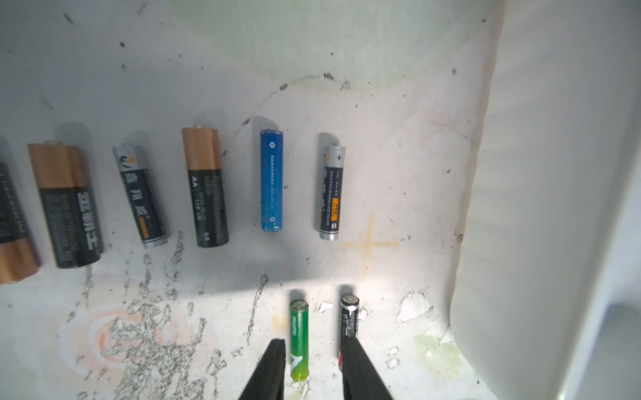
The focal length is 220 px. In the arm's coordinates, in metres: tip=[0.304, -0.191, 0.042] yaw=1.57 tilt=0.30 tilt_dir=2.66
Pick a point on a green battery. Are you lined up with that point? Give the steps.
Green battery: at (299, 307)
Where the gripper would land: (307, 295)
Offset right in the picture ~ -0.005 m
Offset up in the picture ~ -0.003 m
Picture right, in the arm's axes = (cos(yaw), sin(yaw)) = (cos(1.57), sin(1.57)) = (0.001, 1.000)
Picture up, in the arm's axes = (-sin(yaw), cos(yaw)) = (-1.000, 0.001)
Move = offset right * picture right + offset up * picture up = -0.005 * (0.001, 1.000) + (-0.003) * (-1.000, 0.001) = (0.003, -0.005) m
Target = tip + move = (0.304, -0.191) + (0.003, -0.005) = (0.307, -0.196) m
Length of the move = sqrt(0.003**2 + (-0.005)**2) = 0.006 m
Lined up (within 0.02 m)? 0.006 < 0.02, so yes
